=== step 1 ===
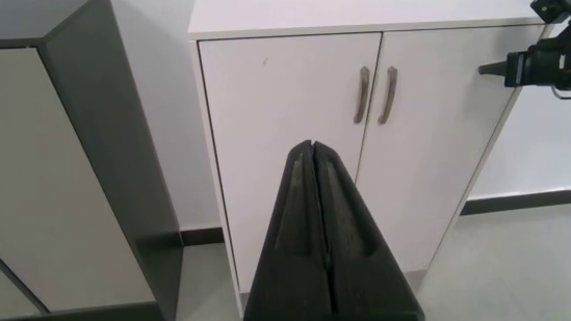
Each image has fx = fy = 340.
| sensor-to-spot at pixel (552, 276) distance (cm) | 106 |
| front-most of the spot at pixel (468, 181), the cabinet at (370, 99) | cabinet at (370, 99) |
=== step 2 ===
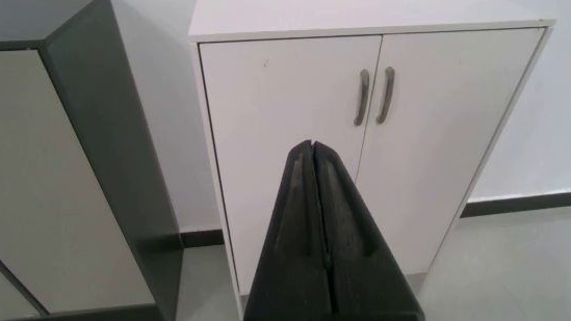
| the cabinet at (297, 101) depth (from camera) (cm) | 52 |
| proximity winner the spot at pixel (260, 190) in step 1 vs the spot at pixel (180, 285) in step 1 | spot at pixel (260, 190) in step 1 |
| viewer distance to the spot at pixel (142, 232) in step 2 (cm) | 74 |
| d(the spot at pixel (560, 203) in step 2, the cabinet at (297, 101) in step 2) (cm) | 129 |
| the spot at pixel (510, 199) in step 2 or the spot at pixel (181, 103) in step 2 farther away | spot at pixel (510, 199) in step 2 |
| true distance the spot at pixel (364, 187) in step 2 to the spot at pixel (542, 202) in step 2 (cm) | 101 |
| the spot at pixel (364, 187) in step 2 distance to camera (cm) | 65 |
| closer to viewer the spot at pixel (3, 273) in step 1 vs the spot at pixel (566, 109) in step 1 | spot at pixel (3, 273) in step 1 |
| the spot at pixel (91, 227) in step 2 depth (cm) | 63 |
